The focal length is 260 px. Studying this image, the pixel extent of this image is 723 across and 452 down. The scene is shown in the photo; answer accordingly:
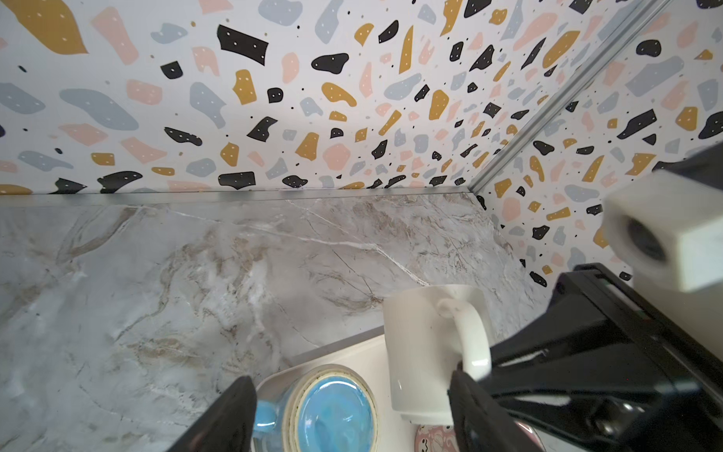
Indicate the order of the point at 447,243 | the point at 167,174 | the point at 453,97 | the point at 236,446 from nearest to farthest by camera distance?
the point at 236,446
the point at 167,174
the point at 453,97
the point at 447,243

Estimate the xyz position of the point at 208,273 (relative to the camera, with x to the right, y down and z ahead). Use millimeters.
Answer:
(-197, 58, 332)

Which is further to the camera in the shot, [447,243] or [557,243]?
[557,243]

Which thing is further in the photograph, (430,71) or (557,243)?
(557,243)

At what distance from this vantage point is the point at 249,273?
35.5cm

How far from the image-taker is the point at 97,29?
0.773ft

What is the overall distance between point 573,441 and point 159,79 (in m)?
0.442

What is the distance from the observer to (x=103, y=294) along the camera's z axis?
273mm

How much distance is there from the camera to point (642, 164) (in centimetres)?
55.6

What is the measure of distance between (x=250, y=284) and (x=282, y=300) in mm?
47

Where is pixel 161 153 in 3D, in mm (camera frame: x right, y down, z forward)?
(-264, -89, 344)

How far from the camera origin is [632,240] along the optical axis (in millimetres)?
112

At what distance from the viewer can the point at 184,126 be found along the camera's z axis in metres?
0.332

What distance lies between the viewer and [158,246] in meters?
0.323

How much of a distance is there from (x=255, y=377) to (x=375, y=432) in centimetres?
15.6

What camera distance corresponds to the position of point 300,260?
1.316 feet

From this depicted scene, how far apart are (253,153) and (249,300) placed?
210 millimetres

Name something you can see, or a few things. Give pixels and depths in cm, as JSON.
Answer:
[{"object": "white mug", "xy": [422, 347], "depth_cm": 17.4}, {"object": "blue mug", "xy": [332, 416], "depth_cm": 20.3}]
